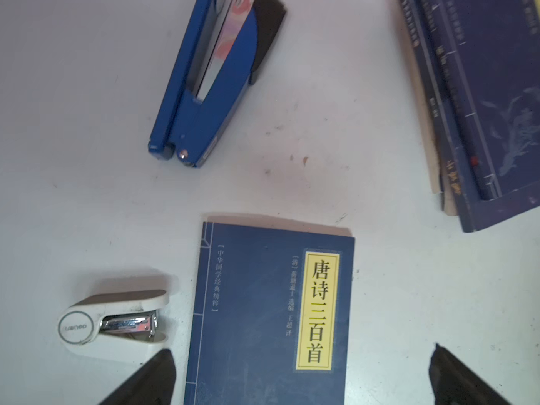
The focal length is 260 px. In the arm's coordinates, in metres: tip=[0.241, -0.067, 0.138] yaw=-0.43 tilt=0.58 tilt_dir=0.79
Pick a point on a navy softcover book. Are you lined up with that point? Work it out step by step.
Navy softcover book: pixel (271, 309)
Where the gripper would land: (267, 293)
Gap right in the image: about 0.004 m
Gap up in the image: about -0.013 m
Image right, in the arm's axes = (cos(yaw), sin(yaw)) = (cos(-0.43), sin(-0.43)) = (0.909, -0.417)
Image up, in the arm's axes = (-sin(yaw), cos(yaw)) = (0.417, 0.909)
Move = gap right * image right + gap up * image up = 0.004 * (0.909, -0.417) + (-0.013) * (0.417, 0.909) = (-0.002, -0.013) m
Goal = tip + move = (0.241, -0.067) + (-0.002, -0.013) = (0.239, -0.080) m
Length of the move = sqrt((-0.002)^2 + (-0.013)^2) = 0.013 m
Lined up (within 0.02 m)? 0.013 < 0.02, so yes
